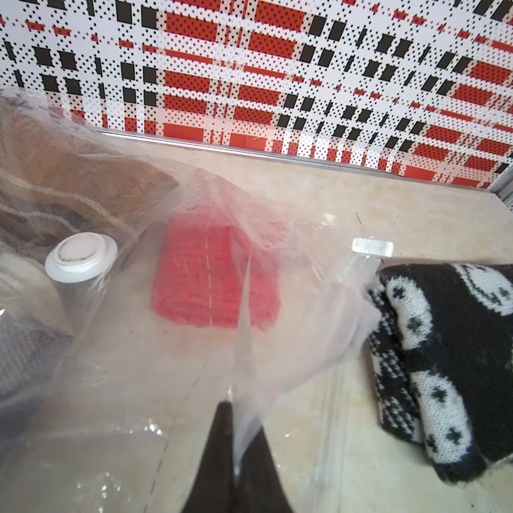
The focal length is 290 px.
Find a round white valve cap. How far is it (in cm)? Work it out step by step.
Pixel: (82, 257)
Endpoints: (73, 235), (88, 279)
Span in pixels = sqrt((88 - 73)^2 + (279 - 235)^2) = 46 px
Physical span ≈ 3.4 cm
Depth = focal length * physical span / span in pixels = 290 * 3.4 / 46 = 21.4 cm
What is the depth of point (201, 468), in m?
0.067
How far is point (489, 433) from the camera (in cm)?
21.6
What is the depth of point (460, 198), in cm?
56.2
